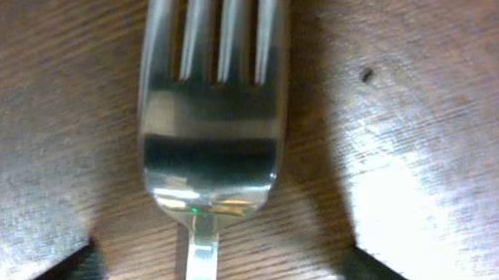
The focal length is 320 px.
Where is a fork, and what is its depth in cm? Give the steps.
Pixel: (212, 119)
Edges: (139, 141), (282, 145)
Apparent size = √((282 − 139)² + (145 − 141)²) = 143 px
True size ≈ 2.8 cm
Distance = focal length × true size ÷ apparent size = 320 × 2.8 ÷ 143 = 6.3 cm
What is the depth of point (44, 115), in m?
0.075
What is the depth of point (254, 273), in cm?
9.7
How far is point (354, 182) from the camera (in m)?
0.082
